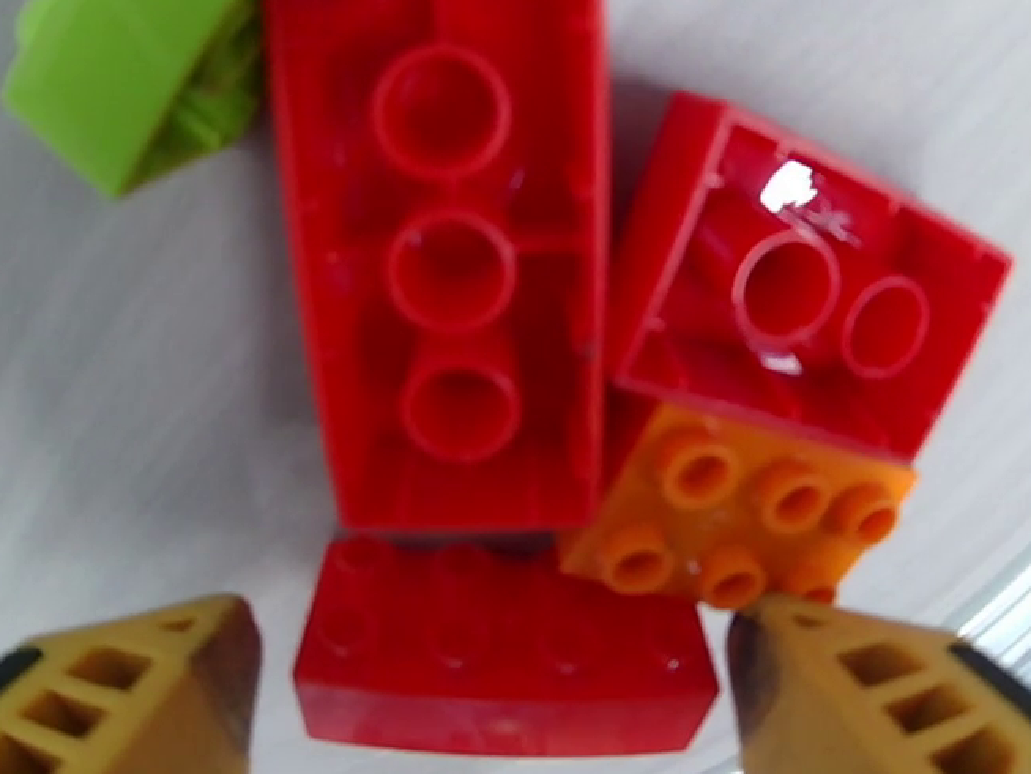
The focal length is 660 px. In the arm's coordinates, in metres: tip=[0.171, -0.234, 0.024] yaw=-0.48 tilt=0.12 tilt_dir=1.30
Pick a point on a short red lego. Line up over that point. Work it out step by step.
Short red lego: pixel (505, 648)
Going straight down, the gripper lands at: (495, 641)
Gap right in the picture ≈ 0.002 m
Gap up in the picture ≈ 0.001 m
Picture right, in the arm's axes = (cos(yaw), sin(yaw)) = (cos(-0.48), sin(-0.48)) = (0.887, -0.462)
Picture up, in the arm's axes = (-sin(yaw), cos(yaw)) = (0.462, 0.887)
Move = gap right × picture right + gap up × picture up = 0.002 × (0.887, -0.462) + 0.001 × (0.462, 0.887) = (0.002, 0.000) m
Target = tip + move = (0.171, -0.234) + (0.002, 0.000) = (0.173, -0.234) m
Length of the move = √(0.002² + 0.000²) = 0.002 m
Already lined up (within 0.02 m)? 0.002 < 0.02, so yes
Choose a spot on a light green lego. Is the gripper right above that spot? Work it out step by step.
Light green lego: pixel (158, 10)
Going straight down, the gripper lands at: (495, 641)
Gap right in the picture ≈ -0.032 m
Gap up in the picture ≈ 0.086 m
Picture right, in the arm's axes = (cos(yaw), sin(yaw)) = (cos(-0.48), sin(-0.48)) = (0.887, -0.462)
Picture up, in the arm's axes = (-sin(yaw), cos(yaw)) = (0.462, 0.887)
Move = gap right × picture right + gap up × picture up = -0.032 × (0.887, -0.462) + 0.086 × (0.462, 0.887) = (0.011, 0.091) m
Target = tip + move = (0.171, -0.234) + (0.011, 0.091) = (0.182, -0.143) m
Length of the move = √(0.011² + 0.091²) = 0.092 m
Lined up (within 0.02 m)? 0.092 ≥ 0.02, so no
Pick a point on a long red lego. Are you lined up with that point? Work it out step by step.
Long red lego: pixel (450, 240)
Going straight down, the gripper lands at: (495, 641)
Gap right in the picture ≈ -0.006 m
Gap up in the picture ≈ 0.060 m
Picture right, in the arm's axes = (cos(yaw), sin(yaw)) = (cos(-0.48), sin(-0.48)) = (0.887, -0.462)
Picture up, in the arm's axes = (-sin(yaw), cos(yaw)) = (0.462, 0.887)
Move = gap right × picture right + gap up × picture up = -0.006 × (0.887, -0.462) + 0.060 × (0.462, 0.887) = (0.022, 0.056) m
Target = tip + move = (0.171, -0.234) + (0.022, 0.056) = (0.193, -0.178) m
Length of the move = √(0.022² + 0.056²) = 0.060 m
Lined up (within 0.02 m)? 0.060 ≥ 0.02, so no
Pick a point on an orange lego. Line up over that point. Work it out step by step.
Orange lego: pixel (740, 516)
Going straight down, the gripper lands at: (495, 641)
Gap right in the picture ≈ 0.033 m
Gap up in the picture ≈ 0.024 m
Picture right, in the arm's axes = (cos(yaw), sin(yaw)) = (cos(-0.48), sin(-0.48)) = (0.887, -0.462)
Picture up, in the arm's axes = (-sin(yaw), cos(yaw)) = (0.462, 0.887)
Move = gap right × picture right + gap up × picture up = 0.033 × (0.887, -0.462) + 0.024 × (0.462, 0.887) = (0.040, 0.006) m
Target = tip + move = (0.171, -0.234) + (0.040, 0.006) = (0.211, -0.228) m
Length of the move = √(0.040² + 0.006²) = 0.040 m
Already lined up (within 0.02 m)? 0.040 ≥ 0.02, so no
